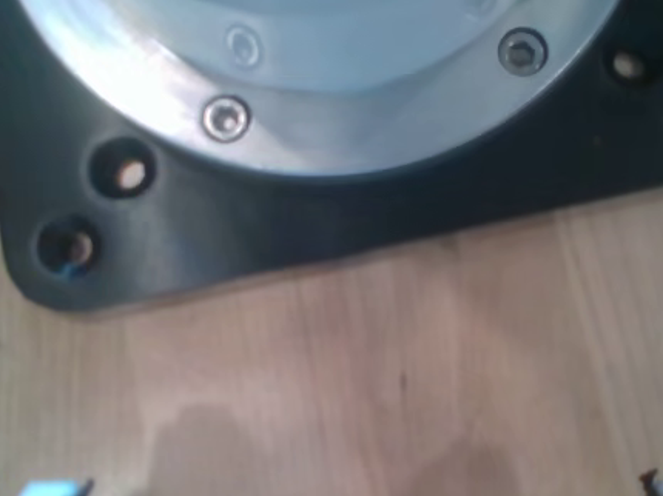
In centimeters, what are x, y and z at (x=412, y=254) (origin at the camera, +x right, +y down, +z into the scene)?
(1.5, 0.1, 17.4)

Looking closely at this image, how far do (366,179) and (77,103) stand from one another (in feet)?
0.187

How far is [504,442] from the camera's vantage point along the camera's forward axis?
0.169m

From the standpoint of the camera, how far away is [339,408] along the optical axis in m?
0.172

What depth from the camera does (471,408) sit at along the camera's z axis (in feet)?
0.558

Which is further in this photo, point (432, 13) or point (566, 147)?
point (566, 147)

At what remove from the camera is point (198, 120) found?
0.536 ft

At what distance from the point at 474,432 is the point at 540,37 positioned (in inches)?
2.77

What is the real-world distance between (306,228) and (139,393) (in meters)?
0.044

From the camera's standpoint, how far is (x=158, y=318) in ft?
0.583

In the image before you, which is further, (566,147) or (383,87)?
(566,147)

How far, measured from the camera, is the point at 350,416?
6.78 inches

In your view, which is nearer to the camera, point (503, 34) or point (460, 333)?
point (503, 34)

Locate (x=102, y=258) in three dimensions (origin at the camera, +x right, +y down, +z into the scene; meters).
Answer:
(-0.042, 0.002, 0.175)

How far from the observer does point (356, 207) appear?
0.531ft

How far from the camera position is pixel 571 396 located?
0.552 ft

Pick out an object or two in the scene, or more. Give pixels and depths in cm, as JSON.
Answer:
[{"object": "black base plate", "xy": [352, 185], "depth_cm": 16.2}]
